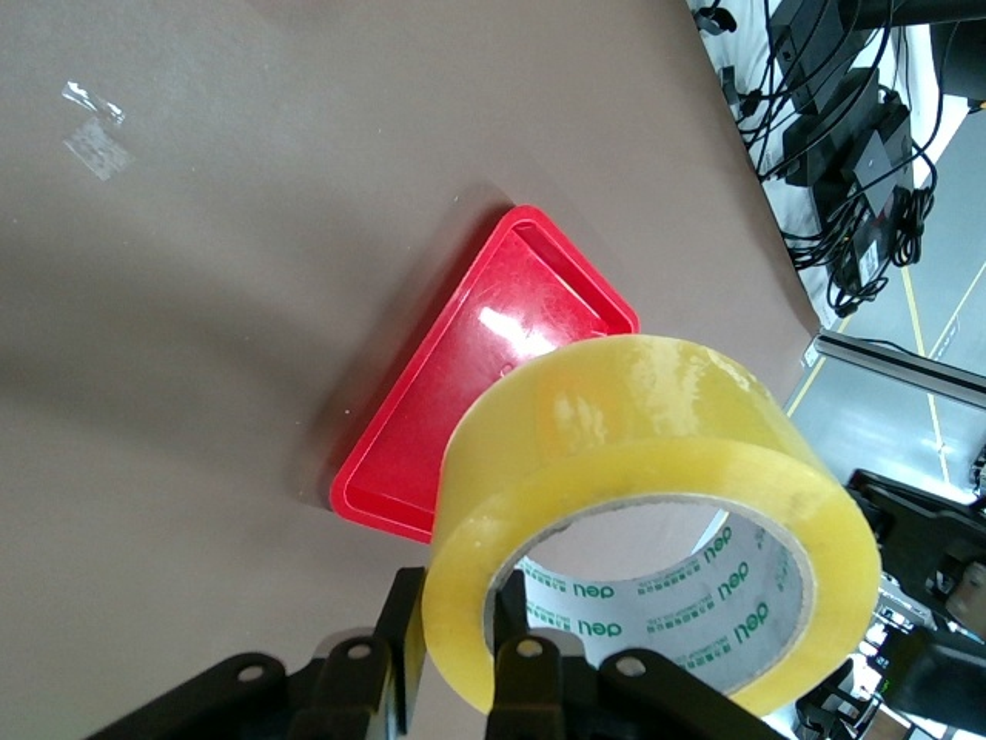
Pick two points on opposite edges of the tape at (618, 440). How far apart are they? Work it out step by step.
Physical size: about 9.5 cm
Edges: (436, 520), (867, 527)
Apparent size = sqrt((867 - 436)^2 + (527 - 520)^2) = 431 px
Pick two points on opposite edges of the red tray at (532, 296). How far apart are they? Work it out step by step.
Physical size: about 35.7 cm
Edges: (334, 510), (585, 259)
Apparent size = sqrt((585 - 334)^2 + (510 - 259)^2) = 355 px
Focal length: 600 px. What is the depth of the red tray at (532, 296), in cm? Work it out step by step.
Distance = focal length * physical size / apparent size = 600 * 35.7 / 355 = 60.3 cm
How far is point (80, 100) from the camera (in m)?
0.353
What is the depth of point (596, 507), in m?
0.125
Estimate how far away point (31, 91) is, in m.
0.339
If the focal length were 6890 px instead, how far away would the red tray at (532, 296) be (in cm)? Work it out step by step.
Distance = focal length * physical size / apparent size = 6890 * 35.7 / 355 = 692.9 cm
